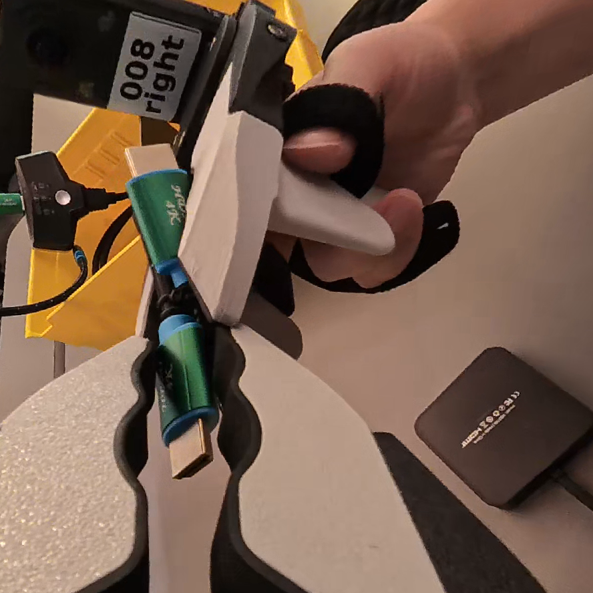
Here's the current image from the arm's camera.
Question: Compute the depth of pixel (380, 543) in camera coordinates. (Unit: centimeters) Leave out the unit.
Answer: 7.4

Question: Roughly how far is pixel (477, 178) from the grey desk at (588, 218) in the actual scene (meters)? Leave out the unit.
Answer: 0.070

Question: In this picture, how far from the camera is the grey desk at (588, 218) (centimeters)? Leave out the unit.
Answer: 31.0

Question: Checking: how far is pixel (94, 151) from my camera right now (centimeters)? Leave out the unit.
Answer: 54.4

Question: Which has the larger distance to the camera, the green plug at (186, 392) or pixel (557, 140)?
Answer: pixel (557, 140)

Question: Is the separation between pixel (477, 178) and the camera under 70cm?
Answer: yes

